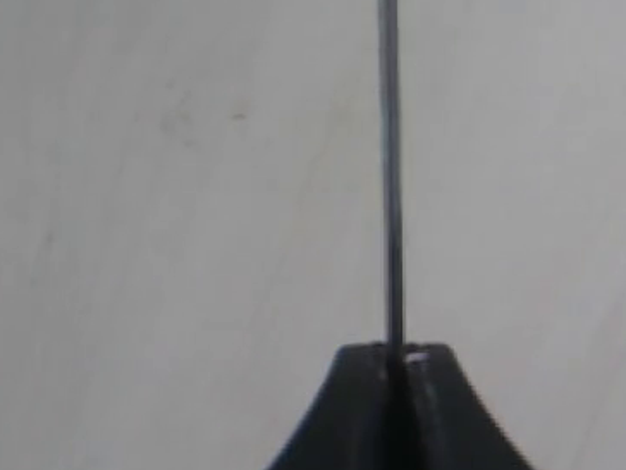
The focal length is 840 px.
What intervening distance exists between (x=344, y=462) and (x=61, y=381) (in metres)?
0.145

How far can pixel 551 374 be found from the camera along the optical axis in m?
0.201

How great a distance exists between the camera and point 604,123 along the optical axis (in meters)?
0.184

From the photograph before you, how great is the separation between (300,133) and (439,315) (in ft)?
0.178

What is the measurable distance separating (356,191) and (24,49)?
0.265 ft

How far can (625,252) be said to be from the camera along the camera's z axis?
191 mm

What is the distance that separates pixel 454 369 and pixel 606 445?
11.6cm

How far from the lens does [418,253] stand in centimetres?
19.7

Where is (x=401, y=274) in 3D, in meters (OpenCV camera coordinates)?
(0.021, 0.009, 0.199)

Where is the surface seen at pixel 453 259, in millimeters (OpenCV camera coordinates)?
(33, 6, 196)

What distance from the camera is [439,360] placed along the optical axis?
0.109 metres

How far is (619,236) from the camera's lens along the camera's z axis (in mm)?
191

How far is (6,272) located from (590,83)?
0.468 feet

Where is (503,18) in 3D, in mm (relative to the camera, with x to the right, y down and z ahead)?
(42, -48, 181)

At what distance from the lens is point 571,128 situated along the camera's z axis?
0.608 feet

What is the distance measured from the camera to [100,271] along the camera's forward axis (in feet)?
0.678

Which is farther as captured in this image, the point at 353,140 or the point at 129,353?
the point at 129,353

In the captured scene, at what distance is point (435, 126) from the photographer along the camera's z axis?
0.189 metres

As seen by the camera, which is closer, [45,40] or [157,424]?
[45,40]
